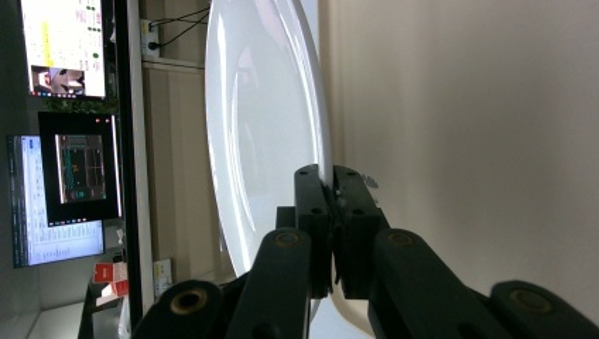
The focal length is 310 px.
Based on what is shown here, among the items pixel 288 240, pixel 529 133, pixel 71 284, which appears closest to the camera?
pixel 288 240

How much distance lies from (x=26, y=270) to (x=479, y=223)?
5157 mm

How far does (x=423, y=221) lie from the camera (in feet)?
0.73

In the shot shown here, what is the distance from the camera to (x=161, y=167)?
149.0 centimetres

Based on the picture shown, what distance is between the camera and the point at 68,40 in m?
1.57

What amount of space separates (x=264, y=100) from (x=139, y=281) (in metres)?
1.10

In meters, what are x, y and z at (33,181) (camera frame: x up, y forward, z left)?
(-0.135, 3.551, 3.112)

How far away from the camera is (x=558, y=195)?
0.15 meters

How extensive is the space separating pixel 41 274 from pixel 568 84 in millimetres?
5203

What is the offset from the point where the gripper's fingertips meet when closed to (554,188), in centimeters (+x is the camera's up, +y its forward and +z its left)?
(-0.2, 4.2, -12.1)

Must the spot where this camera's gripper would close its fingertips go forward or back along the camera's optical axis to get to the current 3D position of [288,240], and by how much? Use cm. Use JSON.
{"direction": "back", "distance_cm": 4.1}

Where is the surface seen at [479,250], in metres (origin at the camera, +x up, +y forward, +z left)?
(-0.050, 0.188, -0.111)

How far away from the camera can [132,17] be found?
1.22 meters

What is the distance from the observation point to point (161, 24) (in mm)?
1471

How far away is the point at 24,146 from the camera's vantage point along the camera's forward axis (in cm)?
351.2

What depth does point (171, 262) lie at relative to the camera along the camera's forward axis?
1.53m

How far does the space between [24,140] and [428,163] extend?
4665 millimetres

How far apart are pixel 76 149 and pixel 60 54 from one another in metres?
0.49

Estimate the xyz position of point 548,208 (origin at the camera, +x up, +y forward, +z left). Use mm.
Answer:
(-20, 158, -129)

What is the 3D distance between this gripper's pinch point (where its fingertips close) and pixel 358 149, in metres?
0.17

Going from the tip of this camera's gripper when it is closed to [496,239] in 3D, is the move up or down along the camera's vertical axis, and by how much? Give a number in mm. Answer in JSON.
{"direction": "down", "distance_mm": 34}

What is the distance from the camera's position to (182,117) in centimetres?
153.9

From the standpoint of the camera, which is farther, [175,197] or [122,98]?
[175,197]

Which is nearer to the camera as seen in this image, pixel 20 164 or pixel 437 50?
pixel 437 50

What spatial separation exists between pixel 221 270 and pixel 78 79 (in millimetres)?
1278

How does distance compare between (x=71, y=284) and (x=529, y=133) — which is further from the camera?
(x=71, y=284)

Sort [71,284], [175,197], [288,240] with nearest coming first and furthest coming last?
[288,240]
[175,197]
[71,284]
